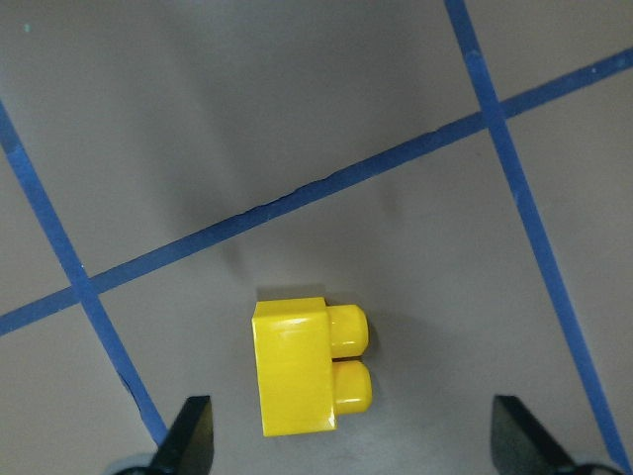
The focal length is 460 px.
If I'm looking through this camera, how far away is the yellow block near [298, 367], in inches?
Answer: 9 in
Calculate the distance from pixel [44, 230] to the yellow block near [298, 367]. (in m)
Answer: 0.15 m
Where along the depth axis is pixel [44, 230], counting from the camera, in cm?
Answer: 24 cm
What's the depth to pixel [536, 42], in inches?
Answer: 9 in
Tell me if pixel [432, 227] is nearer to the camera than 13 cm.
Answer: no
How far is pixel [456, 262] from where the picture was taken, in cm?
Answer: 25 cm
